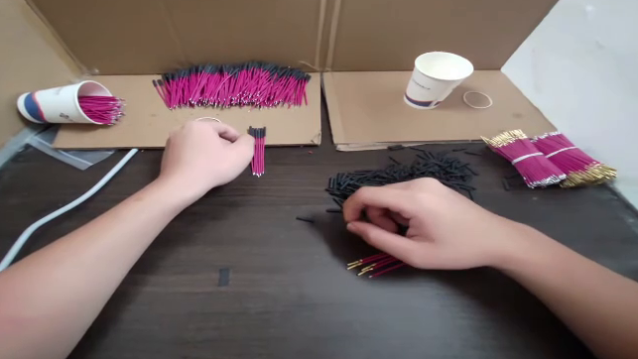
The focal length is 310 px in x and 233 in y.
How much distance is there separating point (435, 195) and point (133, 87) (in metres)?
0.48

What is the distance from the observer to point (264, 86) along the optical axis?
1.473 feet

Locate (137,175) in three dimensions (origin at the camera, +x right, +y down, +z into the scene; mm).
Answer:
(-232, -7, 388)

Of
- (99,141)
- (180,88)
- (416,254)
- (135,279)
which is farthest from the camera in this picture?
(180,88)

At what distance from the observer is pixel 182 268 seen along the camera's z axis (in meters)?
0.32

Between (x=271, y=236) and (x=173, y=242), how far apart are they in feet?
0.34

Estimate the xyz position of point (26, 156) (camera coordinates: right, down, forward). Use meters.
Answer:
(-0.395, -0.040, 0.395)

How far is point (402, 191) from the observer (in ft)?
0.91

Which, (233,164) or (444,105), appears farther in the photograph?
(444,105)

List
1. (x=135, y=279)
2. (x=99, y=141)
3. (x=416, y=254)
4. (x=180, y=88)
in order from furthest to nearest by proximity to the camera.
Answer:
(x=180, y=88), (x=99, y=141), (x=135, y=279), (x=416, y=254)

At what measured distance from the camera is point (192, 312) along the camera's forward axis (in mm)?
299

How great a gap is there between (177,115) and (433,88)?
0.36 m

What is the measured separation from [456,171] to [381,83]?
0.23 meters

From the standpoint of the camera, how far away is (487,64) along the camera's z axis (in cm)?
53.2

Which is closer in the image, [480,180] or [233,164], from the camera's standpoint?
[233,164]

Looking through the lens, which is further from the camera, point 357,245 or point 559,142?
point 559,142

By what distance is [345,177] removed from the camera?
39.8 centimetres

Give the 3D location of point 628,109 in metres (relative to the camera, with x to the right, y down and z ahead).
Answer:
(0.360, -0.110, 0.386)

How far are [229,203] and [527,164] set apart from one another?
0.37 metres

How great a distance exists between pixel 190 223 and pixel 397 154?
0.28m

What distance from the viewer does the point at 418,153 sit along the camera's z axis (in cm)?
43.8

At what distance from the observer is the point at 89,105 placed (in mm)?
400

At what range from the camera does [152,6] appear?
36.8cm
